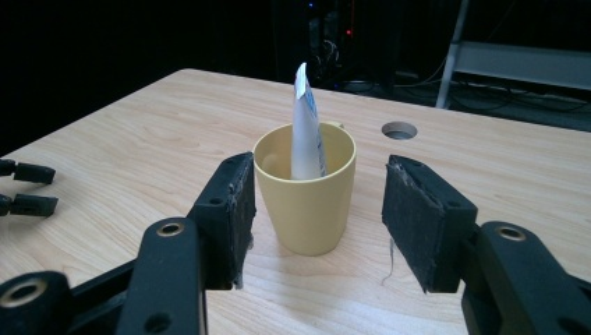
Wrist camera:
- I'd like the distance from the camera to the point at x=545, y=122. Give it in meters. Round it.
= 1.53
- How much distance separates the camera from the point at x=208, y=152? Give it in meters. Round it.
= 0.44
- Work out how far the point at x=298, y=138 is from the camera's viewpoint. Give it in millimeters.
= 227
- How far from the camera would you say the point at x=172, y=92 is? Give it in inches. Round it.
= 25
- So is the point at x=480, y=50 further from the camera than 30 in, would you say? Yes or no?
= yes
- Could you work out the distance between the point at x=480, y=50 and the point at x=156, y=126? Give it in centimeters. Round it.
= 146
